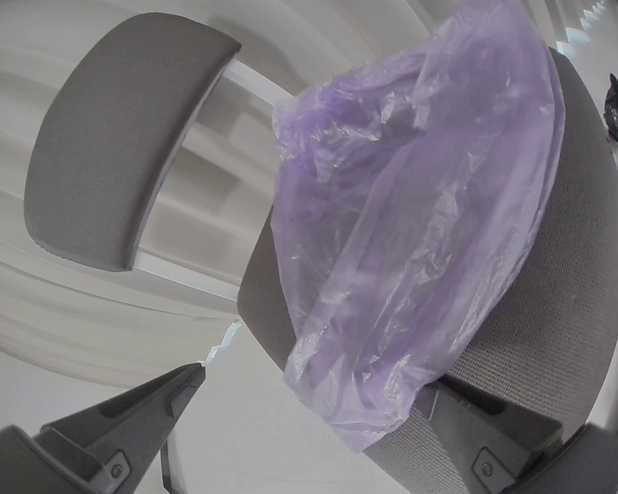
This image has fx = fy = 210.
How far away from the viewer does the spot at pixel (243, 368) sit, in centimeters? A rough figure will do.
~96 centimeters
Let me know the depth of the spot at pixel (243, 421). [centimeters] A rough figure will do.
~79 centimeters
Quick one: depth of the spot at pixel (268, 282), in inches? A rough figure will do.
~10 inches
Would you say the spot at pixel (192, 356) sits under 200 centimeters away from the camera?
Yep
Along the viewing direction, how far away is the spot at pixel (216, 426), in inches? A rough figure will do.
~36 inches
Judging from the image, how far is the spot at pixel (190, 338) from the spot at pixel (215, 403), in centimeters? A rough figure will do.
~45 centimeters
